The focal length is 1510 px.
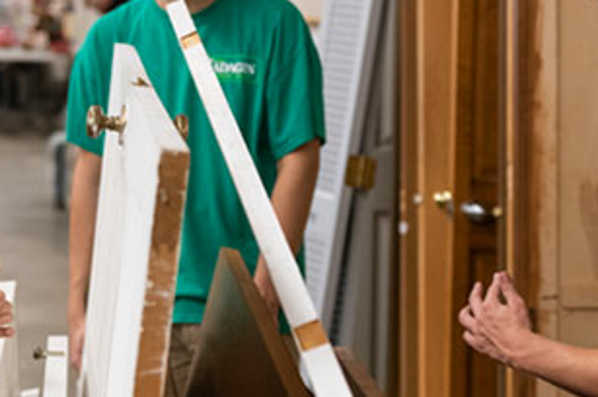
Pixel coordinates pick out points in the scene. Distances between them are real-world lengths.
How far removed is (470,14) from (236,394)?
2.32 m

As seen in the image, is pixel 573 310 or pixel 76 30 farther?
pixel 76 30

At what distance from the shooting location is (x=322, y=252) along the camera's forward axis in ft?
16.8

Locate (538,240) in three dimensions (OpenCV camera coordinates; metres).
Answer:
(0.55, 0.10, 3.57)

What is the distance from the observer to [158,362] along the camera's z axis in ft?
4.76

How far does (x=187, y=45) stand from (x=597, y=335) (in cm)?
198

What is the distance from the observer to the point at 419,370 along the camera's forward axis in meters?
4.31

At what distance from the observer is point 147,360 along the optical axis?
145 centimetres

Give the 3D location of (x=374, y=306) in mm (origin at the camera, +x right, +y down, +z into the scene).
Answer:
(246, 351, 4936)

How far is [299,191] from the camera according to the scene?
3147 mm

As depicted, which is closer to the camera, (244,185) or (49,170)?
(244,185)

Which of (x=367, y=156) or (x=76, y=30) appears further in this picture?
(x=76, y=30)

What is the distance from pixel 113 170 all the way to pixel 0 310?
0.28 m

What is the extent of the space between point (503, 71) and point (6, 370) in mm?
1759

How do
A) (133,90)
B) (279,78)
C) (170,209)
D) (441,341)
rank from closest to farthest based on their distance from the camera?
(170,209), (133,90), (279,78), (441,341)

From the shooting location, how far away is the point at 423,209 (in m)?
4.29

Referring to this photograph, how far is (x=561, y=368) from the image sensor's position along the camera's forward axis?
2.06 meters

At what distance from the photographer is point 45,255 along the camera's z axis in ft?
31.6

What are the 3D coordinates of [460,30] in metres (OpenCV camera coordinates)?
(0.44, -0.46, 4.25)

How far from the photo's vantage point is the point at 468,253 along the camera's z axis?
4.24 m

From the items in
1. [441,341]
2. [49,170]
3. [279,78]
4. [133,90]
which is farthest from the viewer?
[49,170]

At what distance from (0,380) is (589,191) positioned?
1.82m

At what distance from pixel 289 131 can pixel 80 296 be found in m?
0.56
